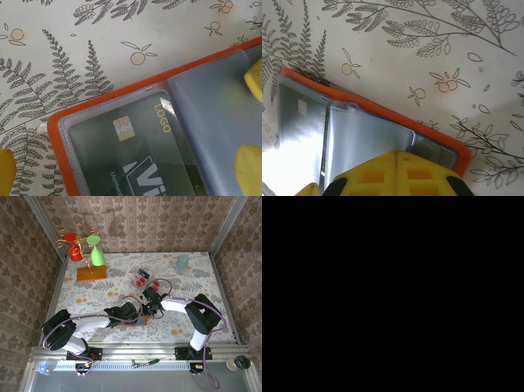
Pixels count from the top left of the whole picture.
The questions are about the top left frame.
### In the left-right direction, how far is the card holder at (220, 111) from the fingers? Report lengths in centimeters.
Right 5.2 centimeters

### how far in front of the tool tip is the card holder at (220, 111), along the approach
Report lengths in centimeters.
Roughly 2.9 centimeters

